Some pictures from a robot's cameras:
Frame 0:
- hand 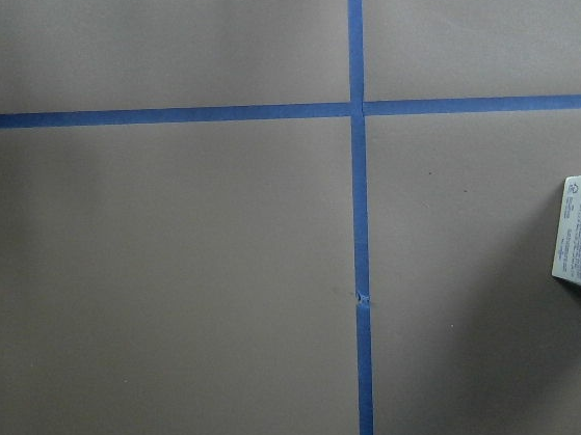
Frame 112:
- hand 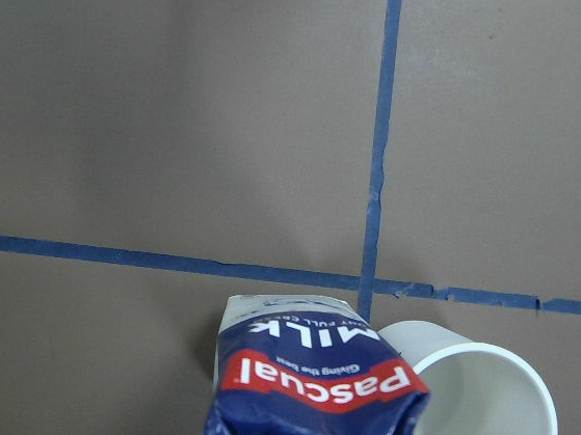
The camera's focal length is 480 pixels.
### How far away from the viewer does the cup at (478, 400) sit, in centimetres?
30.4 centimetres.

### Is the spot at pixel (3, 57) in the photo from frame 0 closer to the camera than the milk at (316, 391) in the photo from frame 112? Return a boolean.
False

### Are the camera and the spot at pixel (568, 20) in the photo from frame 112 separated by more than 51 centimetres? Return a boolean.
False

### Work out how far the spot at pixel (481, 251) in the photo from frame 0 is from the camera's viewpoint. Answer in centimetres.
33.9 centimetres.

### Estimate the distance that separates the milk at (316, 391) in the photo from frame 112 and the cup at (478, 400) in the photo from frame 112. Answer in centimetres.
18.6 centimetres.

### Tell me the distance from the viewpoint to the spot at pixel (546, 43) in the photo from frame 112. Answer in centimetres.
35.2 centimetres.

